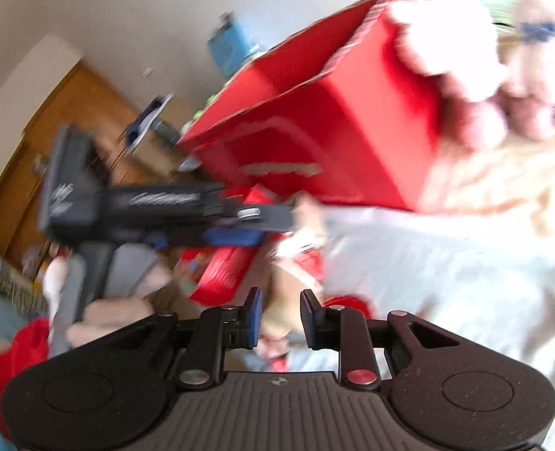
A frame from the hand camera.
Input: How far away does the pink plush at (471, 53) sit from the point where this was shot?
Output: about 123 mm
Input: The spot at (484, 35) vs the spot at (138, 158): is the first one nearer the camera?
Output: yes
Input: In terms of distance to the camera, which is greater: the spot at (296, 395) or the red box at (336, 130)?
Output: the red box at (336, 130)
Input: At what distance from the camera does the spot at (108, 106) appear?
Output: about 2102 mm
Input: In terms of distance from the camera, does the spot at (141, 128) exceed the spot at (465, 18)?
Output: yes
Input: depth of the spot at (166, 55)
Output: about 1258 mm
